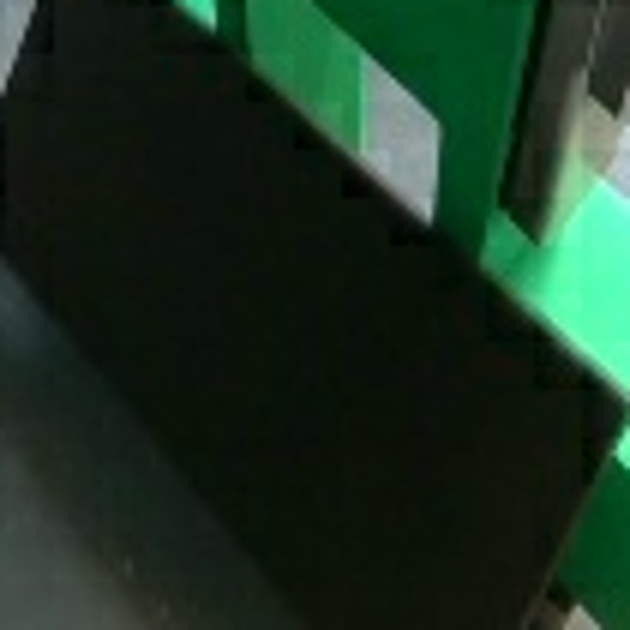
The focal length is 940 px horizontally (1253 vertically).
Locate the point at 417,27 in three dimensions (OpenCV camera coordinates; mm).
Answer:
(18, -39, 165)

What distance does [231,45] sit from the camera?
16.1 cm

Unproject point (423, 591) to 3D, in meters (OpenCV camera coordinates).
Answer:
(0.016, 0.030, 0.138)

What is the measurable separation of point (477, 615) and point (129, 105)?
0.086 m

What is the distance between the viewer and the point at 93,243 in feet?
0.551

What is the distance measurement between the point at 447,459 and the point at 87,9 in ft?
0.293

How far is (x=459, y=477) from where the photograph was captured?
136mm

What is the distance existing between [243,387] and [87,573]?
37 mm

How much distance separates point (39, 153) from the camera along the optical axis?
0.174m

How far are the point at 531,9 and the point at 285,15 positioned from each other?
0.064 metres

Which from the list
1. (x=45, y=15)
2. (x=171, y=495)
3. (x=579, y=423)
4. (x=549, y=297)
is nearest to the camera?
(x=579, y=423)

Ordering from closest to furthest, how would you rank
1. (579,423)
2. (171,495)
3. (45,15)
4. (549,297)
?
(579,423)
(171,495)
(45,15)
(549,297)

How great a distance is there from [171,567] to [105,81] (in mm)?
68

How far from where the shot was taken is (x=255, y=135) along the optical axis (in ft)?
0.498

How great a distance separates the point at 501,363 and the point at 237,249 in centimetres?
4.6

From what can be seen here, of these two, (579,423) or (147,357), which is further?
(147,357)

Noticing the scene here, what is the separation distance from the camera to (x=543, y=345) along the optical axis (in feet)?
0.425

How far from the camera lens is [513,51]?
0.150m

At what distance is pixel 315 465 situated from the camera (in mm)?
146

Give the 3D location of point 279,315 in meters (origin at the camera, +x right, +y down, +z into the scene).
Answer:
(-0.006, 0.000, 0.150)

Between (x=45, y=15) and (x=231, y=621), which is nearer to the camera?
(x=231, y=621)

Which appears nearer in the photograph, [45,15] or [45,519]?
[45,519]

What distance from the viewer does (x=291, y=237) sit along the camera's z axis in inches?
5.85
